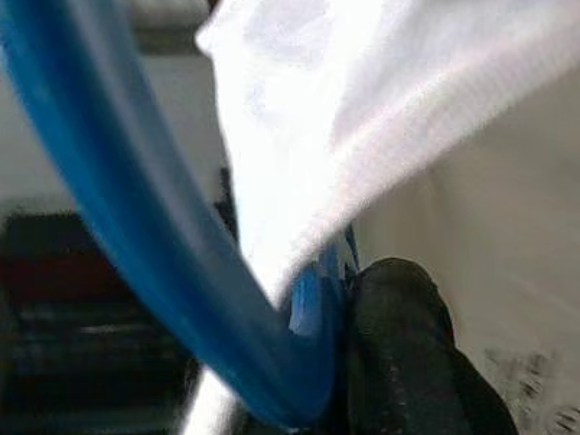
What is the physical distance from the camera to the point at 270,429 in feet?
0.20

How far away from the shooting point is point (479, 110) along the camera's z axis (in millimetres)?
69

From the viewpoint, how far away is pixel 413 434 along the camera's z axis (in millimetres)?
58

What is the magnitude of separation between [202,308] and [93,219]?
0.01 m

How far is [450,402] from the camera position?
0.06 metres

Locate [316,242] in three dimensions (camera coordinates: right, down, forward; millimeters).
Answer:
(3, 3, 69)

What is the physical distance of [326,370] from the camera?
0.07 m

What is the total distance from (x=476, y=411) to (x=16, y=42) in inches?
2.23

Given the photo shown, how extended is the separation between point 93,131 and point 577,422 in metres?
0.12

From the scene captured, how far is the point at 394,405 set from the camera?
6.1cm

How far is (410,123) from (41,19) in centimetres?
4.1

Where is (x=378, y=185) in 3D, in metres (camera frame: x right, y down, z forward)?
(0.011, -0.004, 0.069)

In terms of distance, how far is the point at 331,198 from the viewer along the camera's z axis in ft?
0.22

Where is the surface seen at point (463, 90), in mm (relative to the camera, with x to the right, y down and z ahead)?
(20, -15, 69)

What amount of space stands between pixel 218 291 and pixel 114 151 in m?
0.02

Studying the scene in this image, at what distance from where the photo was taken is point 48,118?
4.7cm

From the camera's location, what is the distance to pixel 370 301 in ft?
0.25

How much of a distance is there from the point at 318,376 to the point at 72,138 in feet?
0.12
